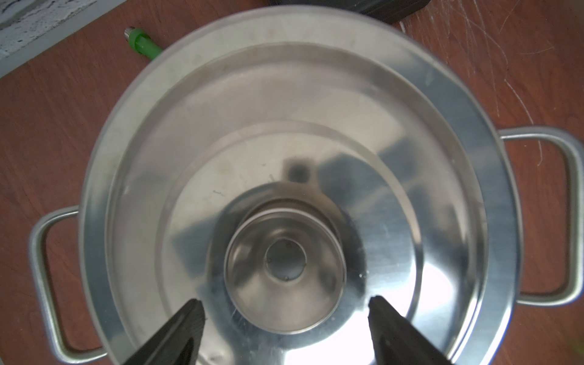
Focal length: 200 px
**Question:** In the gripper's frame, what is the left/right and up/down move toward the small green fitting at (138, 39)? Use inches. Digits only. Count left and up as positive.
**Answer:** 7.8, 5.1

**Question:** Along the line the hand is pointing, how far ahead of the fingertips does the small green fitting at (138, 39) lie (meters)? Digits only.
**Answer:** 0.265

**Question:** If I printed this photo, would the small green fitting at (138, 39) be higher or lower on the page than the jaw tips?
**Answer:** higher

